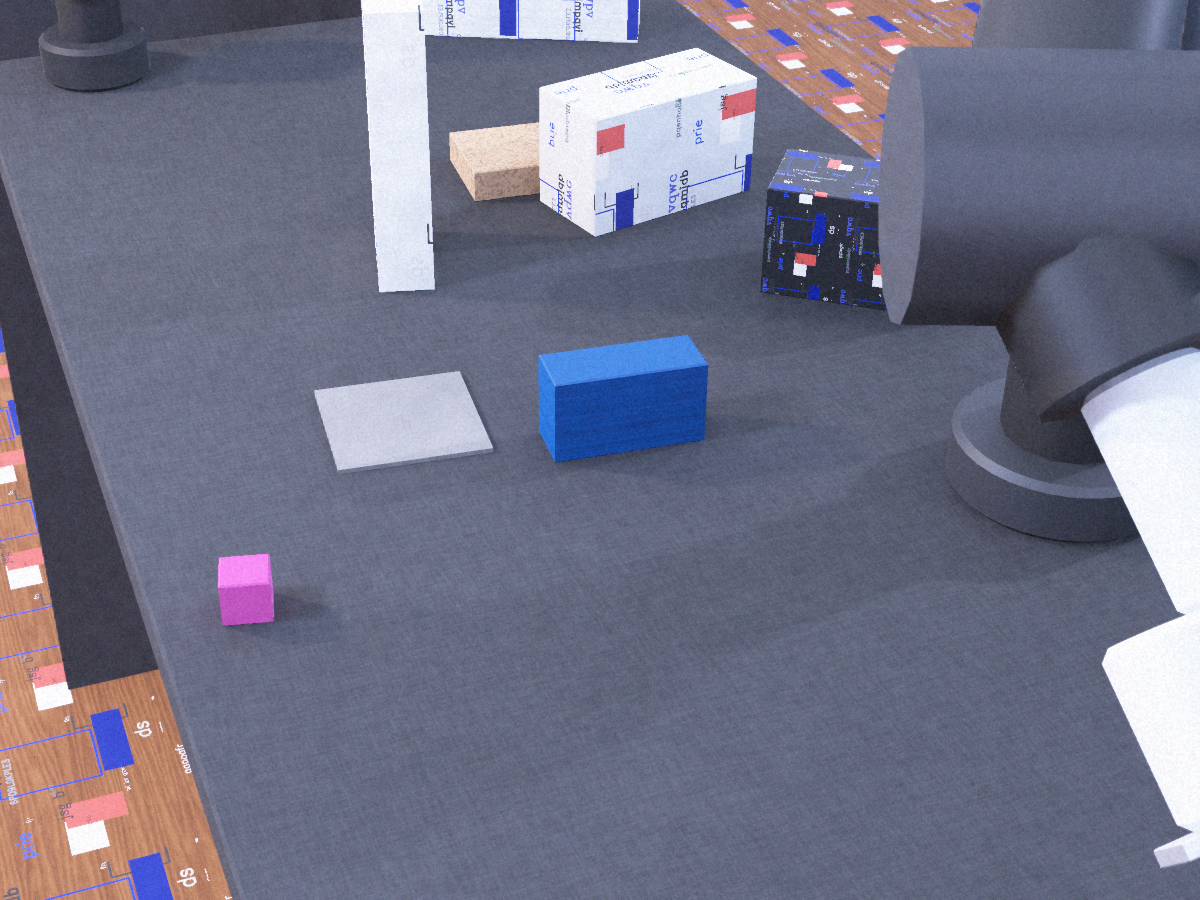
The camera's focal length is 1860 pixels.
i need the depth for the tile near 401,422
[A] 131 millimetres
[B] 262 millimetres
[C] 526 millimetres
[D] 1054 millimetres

[D] 1054 millimetres

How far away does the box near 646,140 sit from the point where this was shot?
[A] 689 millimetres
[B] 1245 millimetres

[B] 1245 millimetres

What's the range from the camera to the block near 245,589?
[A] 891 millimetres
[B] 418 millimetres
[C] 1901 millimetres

[A] 891 millimetres

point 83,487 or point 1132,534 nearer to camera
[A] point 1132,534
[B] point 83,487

[A] point 1132,534

